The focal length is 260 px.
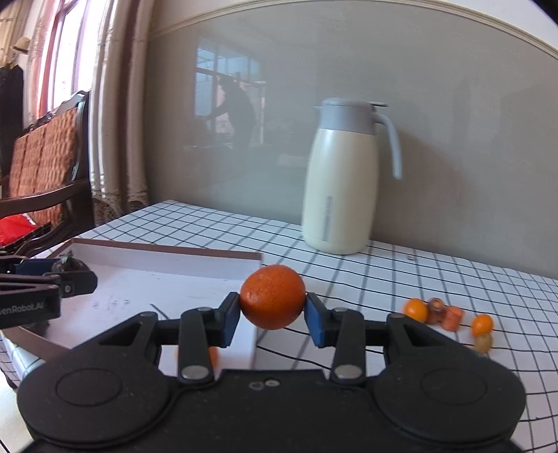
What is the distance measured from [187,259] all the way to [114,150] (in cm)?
52.8

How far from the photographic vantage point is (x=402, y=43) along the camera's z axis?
379mm

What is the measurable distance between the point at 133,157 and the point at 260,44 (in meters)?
0.474

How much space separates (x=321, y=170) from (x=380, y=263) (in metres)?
0.195

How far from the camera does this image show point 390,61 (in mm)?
408

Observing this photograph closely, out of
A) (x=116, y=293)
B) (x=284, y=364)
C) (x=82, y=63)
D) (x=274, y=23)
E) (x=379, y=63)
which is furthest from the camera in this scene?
(x=82, y=63)

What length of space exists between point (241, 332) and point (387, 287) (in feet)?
0.765

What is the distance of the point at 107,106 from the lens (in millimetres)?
568

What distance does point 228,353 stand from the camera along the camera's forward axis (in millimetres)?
246

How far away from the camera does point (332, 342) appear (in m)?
0.096

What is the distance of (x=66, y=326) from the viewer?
0.763ft

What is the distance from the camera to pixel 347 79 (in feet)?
1.508

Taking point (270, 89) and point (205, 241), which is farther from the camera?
point (270, 89)

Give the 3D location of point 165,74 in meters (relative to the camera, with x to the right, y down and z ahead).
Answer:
(-0.328, -0.491, 0.624)

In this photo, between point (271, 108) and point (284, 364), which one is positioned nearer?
point (284, 364)

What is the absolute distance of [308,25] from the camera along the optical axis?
0.440m

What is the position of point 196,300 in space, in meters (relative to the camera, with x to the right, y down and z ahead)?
(-0.100, 0.082, 0.320)

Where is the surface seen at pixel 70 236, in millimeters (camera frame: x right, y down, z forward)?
(-720, -4, 718)

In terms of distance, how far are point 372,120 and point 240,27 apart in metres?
0.431

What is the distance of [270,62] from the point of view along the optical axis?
0.507 metres

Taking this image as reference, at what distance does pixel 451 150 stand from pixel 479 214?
0.153m

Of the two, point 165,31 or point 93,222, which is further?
point 93,222

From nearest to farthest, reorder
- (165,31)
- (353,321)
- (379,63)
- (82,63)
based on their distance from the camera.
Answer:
(353,321)
(379,63)
(165,31)
(82,63)
